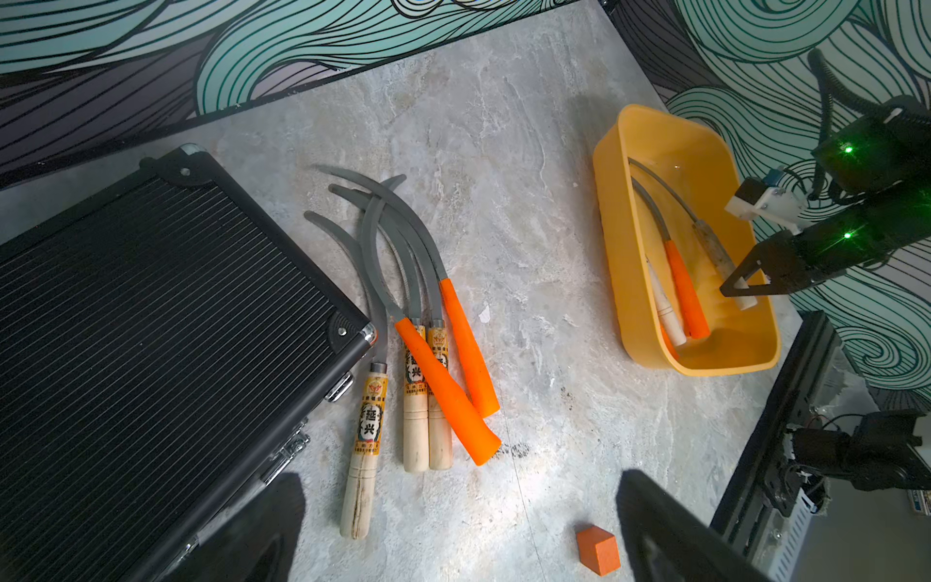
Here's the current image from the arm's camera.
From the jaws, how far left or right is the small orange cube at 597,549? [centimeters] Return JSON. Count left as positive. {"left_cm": -14.3}
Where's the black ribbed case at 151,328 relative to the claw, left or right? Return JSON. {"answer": "left"}
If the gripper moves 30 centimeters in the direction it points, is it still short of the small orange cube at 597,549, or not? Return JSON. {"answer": false}
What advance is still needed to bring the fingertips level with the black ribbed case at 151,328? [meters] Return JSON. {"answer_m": 0.125}
